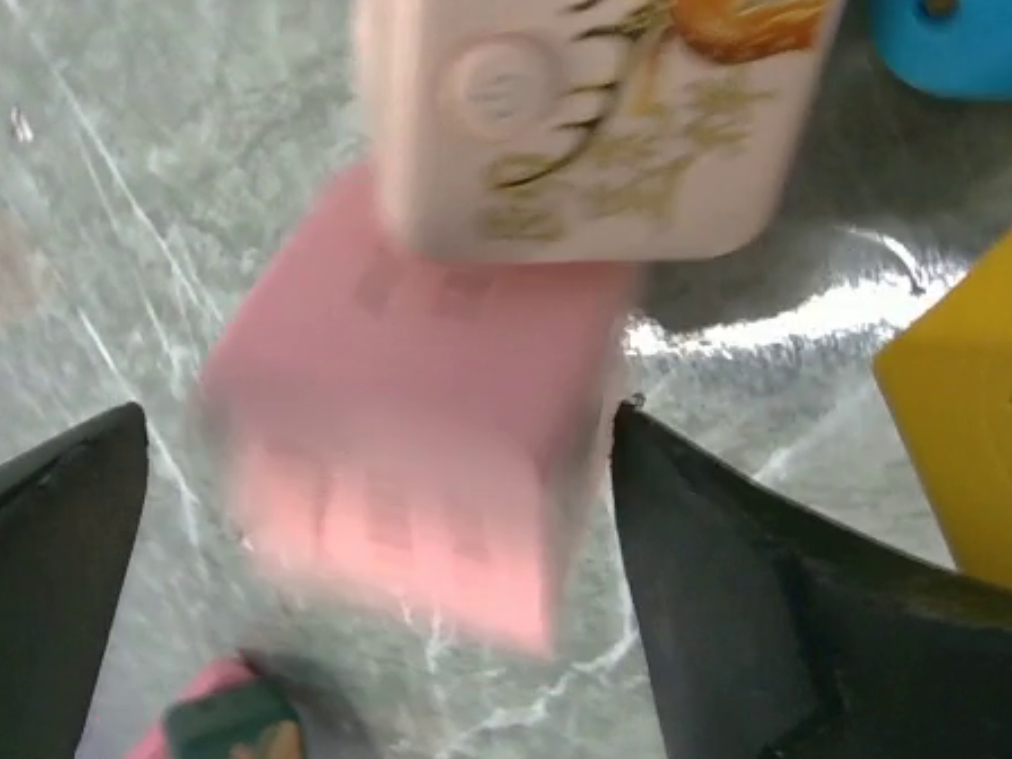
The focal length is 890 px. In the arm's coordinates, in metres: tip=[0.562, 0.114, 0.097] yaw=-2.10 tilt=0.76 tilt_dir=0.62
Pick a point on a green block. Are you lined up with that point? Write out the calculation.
Green block: pixel (236, 739)
Where the gripper would land if it went straight down: (609, 258)
Error right in the picture ≈ -0.118 m
Error up in the picture ≈ -0.260 m
Picture right, in the arm's axes = (cos(yaw), sin(yaw)) = (cos(-2.10), sin(-2.10)) = (-0.505, -0.863)
Picture up, in the arm's axes = (-sin(yaw), cos(yaw)) = (0.863, -0.505)
Move = error right * picture right + error up * picture up = -0.118 * (-0.505, -0.863) + (-0.260) * (0.863, -0.505) = (-0.165, 0.233) m
New position = tip + move = (0.562, 0.114) + (-0.165, 0.233) = (0.397, 0.347) m
Length of the move = sqrt((-0.165)^2 + 0.233^2) = 0.286 m
Lined up (within 0.02 m)? 0.286 >= 0.02, so no
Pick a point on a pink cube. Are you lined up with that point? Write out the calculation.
Pink cube: pixel (412, 407)
Where the gripper would land if it went straight down: (609, 258)
Error right in the picture ≈ 0.017 m, after correcting for the viewing angle (in raw pixels, the point is left of the landing spot)
Error up in the picture ≈ 0.020 m, after correcting for the viewing angle (in raw pixels, the point is below the landing spot)
Picture right, in the arm's axes = (cos(yaw), sin(yaw)) = (cos(-2.10), sin(-2.10)) = (-0.505, -0.863)
Picture up, in the arm's axes = (-sin(yaw), cos(yaw)) = (0.863, -0.505)
Move = error right * picture right + error up * picture up = 0.017 * (-0.505, -0.863) + 0.020 * (0.863, -0.505) = (0.009, -0.025) m
New position = tip + move = (0.562, 0.114) + (0.009, -0.025) = (0.571, 0.089) m
Length of the move = sqrt(0.009^2 + (-0.025)^2) = 0.027 m
Lined up (within 0.02 m)? 0.027 >= 0.02, so no
